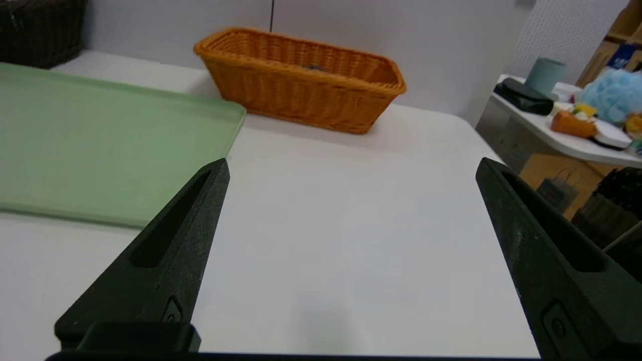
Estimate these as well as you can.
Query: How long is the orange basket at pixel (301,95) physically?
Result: 0.258 metres
